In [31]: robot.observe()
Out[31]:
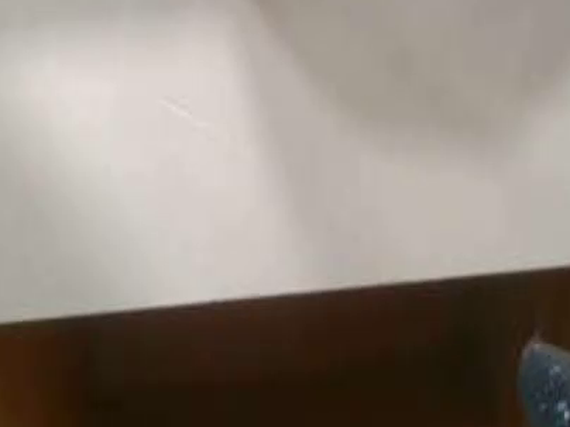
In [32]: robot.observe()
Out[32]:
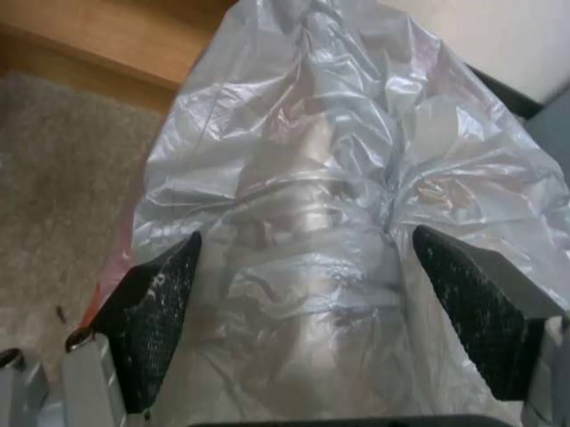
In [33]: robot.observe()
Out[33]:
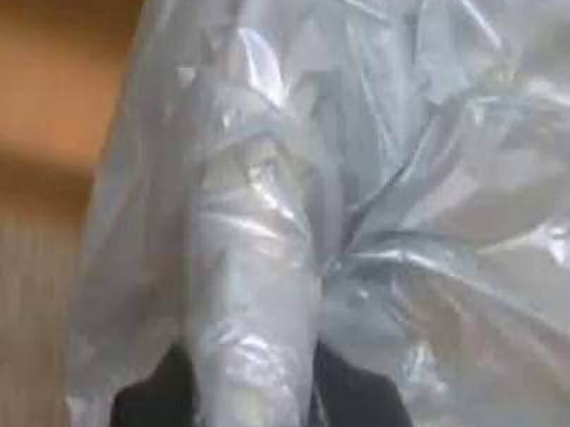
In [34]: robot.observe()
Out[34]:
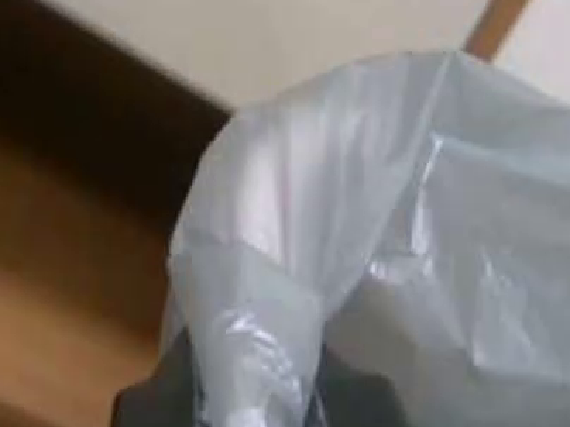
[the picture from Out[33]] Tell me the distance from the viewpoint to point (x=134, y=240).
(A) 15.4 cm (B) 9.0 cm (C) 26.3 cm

(A)

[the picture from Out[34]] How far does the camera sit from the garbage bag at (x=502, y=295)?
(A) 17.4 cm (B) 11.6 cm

(A)

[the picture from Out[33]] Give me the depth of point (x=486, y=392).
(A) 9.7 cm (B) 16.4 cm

(B)

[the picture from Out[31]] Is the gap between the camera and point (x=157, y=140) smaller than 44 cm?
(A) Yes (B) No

(A)

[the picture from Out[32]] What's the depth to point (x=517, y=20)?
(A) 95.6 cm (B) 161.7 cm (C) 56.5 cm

(C)

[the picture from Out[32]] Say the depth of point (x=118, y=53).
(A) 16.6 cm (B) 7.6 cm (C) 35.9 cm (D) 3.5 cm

(C)

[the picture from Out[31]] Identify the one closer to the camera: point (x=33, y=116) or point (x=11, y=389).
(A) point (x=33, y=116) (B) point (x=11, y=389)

(A)

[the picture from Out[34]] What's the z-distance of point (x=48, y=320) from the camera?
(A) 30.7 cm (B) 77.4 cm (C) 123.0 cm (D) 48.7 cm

(D)

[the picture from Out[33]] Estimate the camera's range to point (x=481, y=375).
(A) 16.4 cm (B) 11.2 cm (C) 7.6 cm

(A)

